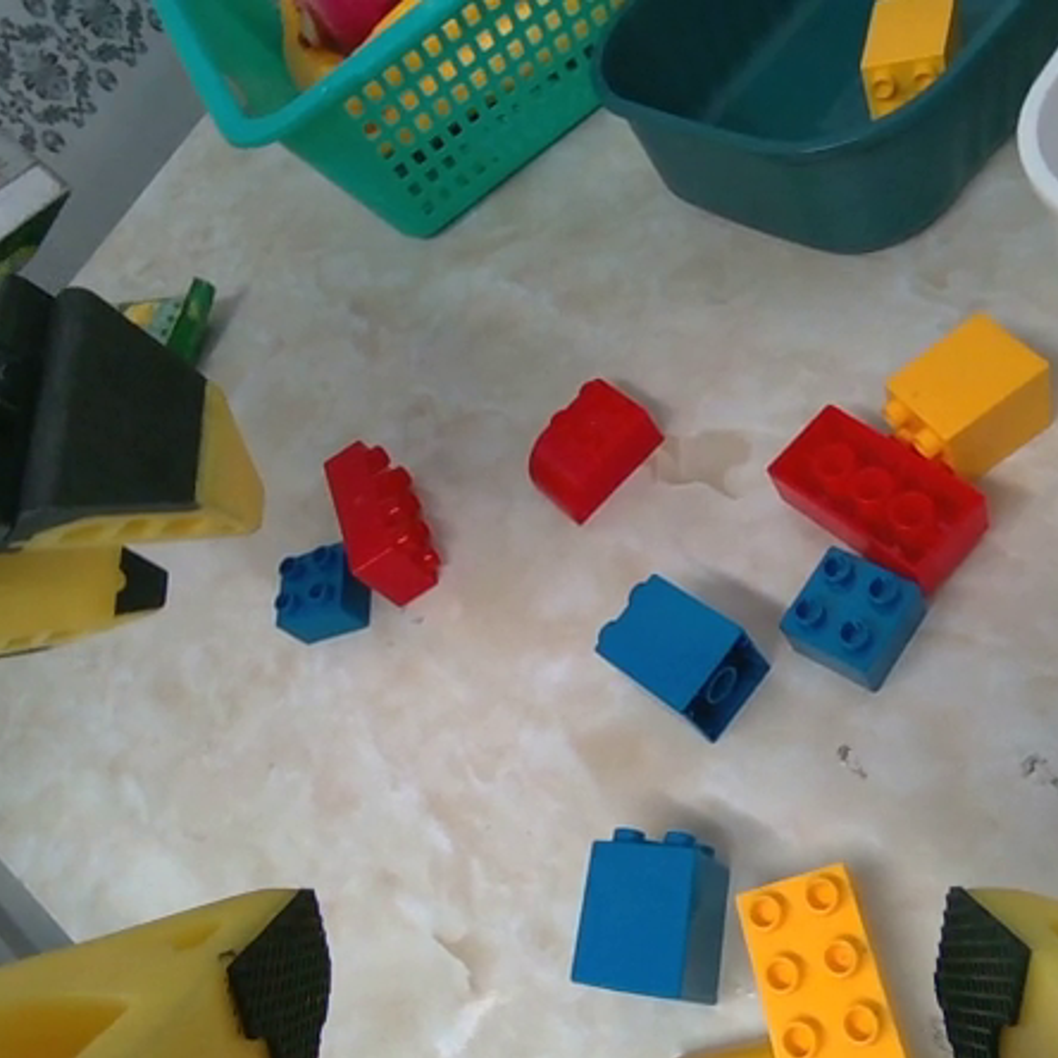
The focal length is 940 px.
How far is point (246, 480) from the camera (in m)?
0.246
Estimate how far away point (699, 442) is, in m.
0.357
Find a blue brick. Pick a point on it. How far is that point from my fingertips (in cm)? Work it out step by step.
Where the fingertips would meet: pixel (635, 936), depth ≈ 9.3 cm
Blue brick: pixel (651, 911), depth ≈ 25.2 cm
Forward = object depth - fingertip depth = 25.2 - 9.3 = 15.9 cm
Right of the fingertips ≈ 0.5 cm
Down from the fingertips ≈ 5.3 cm
Straight-line distance = √(forward² + right² + down²) = √(15.9² + 0.5² + 5.3²) = 16.8 cm
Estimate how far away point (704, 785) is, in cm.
29.6
